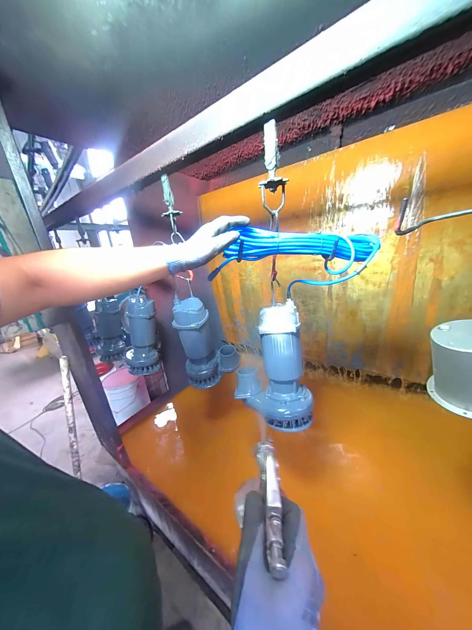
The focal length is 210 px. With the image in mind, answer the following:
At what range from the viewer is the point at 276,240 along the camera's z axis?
470 mm

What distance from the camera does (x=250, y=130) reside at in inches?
19.74

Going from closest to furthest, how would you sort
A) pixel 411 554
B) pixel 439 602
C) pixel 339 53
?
1. pixel 339 53
2. pixel 439 602
3. pixel 411 554

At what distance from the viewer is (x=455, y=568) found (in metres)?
0.682

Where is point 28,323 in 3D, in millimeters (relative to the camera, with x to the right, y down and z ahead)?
(-730, 29, 723)

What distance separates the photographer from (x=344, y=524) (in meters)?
0.826

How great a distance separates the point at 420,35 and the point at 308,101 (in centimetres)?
17.3

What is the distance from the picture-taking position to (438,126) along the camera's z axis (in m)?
0.817

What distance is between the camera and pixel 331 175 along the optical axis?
3.535ft

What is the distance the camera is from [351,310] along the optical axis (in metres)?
1.169

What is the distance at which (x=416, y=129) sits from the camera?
85.3 centimetres

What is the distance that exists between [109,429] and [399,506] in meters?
1.348

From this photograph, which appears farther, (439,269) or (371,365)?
(371,365)

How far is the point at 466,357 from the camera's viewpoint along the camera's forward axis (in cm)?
35.9

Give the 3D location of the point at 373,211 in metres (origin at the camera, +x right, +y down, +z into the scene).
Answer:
(0.703, -0.528, 1.049)

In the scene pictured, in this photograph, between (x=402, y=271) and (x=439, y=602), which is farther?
(x=402, y=271)

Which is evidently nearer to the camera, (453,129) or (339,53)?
(339,53)

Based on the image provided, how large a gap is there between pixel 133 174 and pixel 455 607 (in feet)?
5.614

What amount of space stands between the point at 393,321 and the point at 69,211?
1.910 meters

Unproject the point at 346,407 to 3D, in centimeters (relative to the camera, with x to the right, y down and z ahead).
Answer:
(68.6, 57.4, 127.5)

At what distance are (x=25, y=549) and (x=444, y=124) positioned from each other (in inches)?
59.41

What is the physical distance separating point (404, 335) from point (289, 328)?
0.909 m

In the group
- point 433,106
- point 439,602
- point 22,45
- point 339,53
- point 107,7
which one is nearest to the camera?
point 339,53
